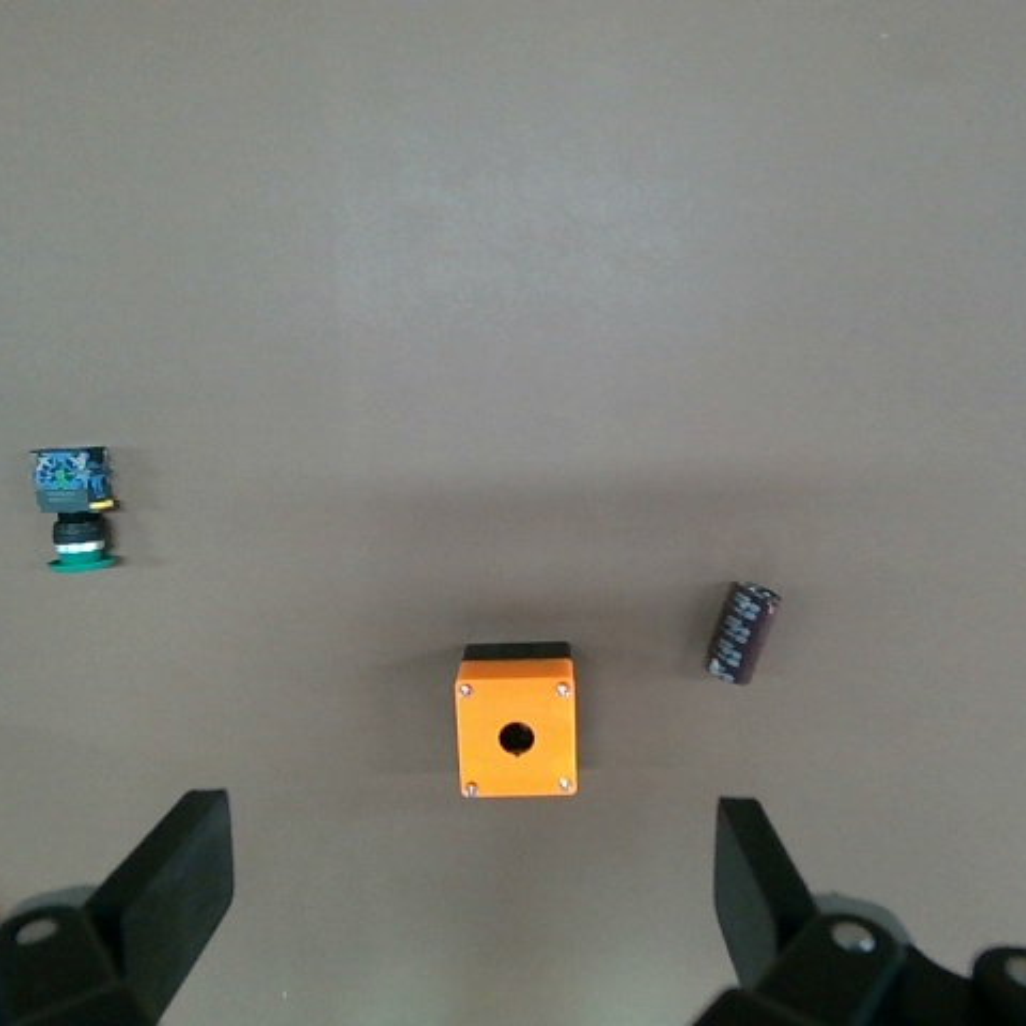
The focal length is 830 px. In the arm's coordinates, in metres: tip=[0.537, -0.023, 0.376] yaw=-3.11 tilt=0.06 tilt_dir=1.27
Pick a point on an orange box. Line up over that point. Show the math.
Orange box: at (514, 689)
Spot straight below the gripper: (524, 507)
Gap right in the picture: about -0.006 m
Gap up in the picture: about -0.102 m
Picture right, in the arm's axes = (cos(yaw), sin(yaw)) = (cos(-3.11), sin(-3.11)) = (-1.000, -0.032)
Picture up, in the arm's axes = (-sin(yaw), cos(yaw)) = (0.032, -1.000)
Move = gap right * picture right + gap up * picture up = -0.006 * (-1.000, -0.032) + (-0.102) * (0.032, -1.000) = (0.003, 0.102) m
Goal = tip + move = (0.537, -0.023) + (0.003, 0.102) = (0.540, 0.079) m
Distance to move = sqrt(0.003^2 + 0.102^2) = 0.102 m
Lined up already (within 0.02 m)? 0.102 >= 0.02, so no
